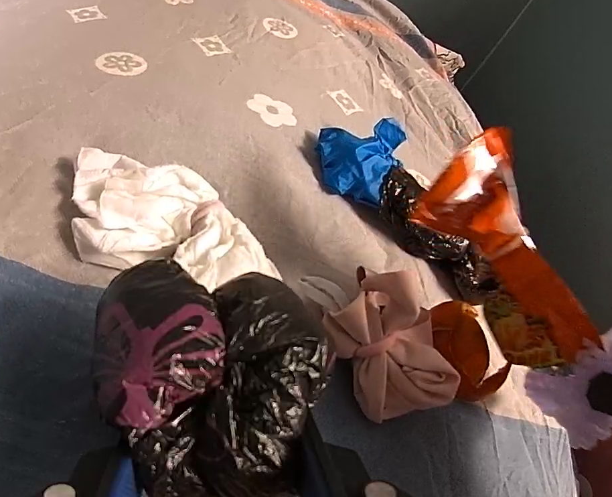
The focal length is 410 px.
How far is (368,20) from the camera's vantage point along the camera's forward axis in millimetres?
663

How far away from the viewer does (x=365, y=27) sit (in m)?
0.632

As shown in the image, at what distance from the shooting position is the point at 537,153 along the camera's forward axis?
3.456 feet

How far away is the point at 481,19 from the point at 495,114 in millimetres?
454

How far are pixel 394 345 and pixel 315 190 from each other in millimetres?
148

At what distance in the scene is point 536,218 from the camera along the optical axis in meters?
0.973

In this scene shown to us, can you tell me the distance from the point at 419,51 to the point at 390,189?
561mm

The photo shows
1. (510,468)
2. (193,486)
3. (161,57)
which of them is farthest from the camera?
(161,57)

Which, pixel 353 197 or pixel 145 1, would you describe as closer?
pixel 353 197

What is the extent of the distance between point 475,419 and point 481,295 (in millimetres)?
98

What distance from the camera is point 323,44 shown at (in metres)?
0.482

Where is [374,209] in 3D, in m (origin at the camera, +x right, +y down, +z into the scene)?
(0.055, -0.031, 0.323)

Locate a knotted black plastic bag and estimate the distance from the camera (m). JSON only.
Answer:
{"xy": [212, 376], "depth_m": 0.092}

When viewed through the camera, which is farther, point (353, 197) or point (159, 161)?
point (353, 197)

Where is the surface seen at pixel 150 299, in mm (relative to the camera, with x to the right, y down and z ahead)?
(-40, 13, 101)

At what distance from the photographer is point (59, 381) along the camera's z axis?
0.129 m

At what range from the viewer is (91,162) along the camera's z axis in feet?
0.618

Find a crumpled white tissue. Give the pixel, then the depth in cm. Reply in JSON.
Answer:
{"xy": [144, 215], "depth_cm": 17.9}

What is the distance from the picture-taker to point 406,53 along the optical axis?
0.611 metres
